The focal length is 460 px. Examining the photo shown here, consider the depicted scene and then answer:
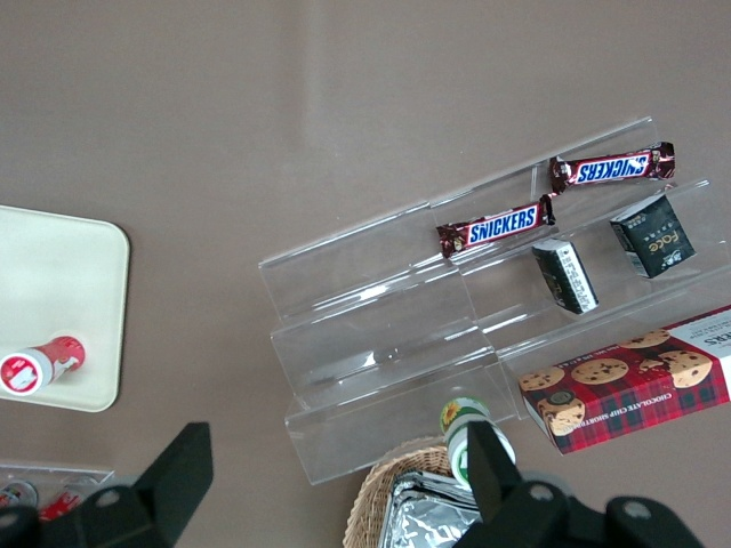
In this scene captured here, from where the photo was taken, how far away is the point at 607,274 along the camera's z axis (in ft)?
1.912

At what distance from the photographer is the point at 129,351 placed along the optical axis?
60.1cm

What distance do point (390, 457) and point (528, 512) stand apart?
0.477 meters

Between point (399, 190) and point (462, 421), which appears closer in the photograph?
point (462, 421)

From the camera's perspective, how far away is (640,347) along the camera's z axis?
1.467 ft

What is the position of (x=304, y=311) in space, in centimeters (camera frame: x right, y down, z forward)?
(-8.9, 5.3, 59.2)

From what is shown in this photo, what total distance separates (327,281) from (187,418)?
0.265m

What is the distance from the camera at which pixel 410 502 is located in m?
0.544

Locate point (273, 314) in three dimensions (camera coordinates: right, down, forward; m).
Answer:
(-0.130, 0.058, 0.596)

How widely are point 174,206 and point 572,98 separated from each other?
20.36 inches

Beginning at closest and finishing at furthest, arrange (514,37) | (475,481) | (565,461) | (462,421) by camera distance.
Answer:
1. (475,481)
2. (462,421)
3. (514,37)
4. (565,461)

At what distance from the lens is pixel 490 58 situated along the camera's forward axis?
0.557m

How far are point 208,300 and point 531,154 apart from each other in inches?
17.88

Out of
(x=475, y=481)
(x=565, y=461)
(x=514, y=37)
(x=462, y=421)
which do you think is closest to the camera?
(x=475, y=481)

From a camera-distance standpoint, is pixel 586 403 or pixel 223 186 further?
pixel 223 186

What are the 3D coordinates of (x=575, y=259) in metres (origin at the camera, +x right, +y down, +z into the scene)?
(0.208, -0.011, 0.467)

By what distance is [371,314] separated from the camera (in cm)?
57.9

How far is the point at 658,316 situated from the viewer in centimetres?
55.4

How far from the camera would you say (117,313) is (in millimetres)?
593

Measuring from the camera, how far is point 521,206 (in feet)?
1.724

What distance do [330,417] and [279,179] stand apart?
297 millimetres

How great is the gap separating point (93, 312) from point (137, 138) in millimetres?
232

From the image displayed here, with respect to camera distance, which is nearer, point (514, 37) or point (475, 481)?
point (475, 481)
